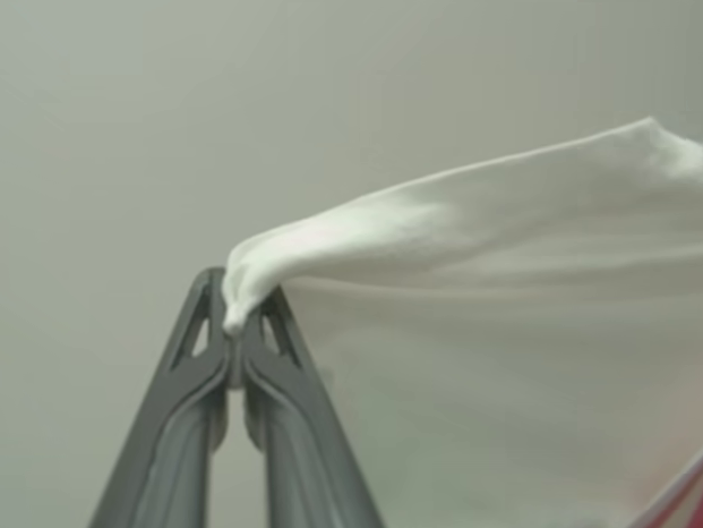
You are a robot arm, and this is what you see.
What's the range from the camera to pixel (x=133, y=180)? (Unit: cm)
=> It's 43.8 centimetres away.
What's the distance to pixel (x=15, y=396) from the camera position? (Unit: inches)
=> I'd say 16.7 inches.
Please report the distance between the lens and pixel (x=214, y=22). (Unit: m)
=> Its depth is about 0.450 metres.
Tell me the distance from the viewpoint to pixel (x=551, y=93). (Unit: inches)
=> Pixel (x=551, y=93) sits about 22.3 inches away.
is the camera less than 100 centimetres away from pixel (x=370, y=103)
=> yes
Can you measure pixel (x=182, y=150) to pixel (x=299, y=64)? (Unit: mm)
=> Approximately 126 millimetres.
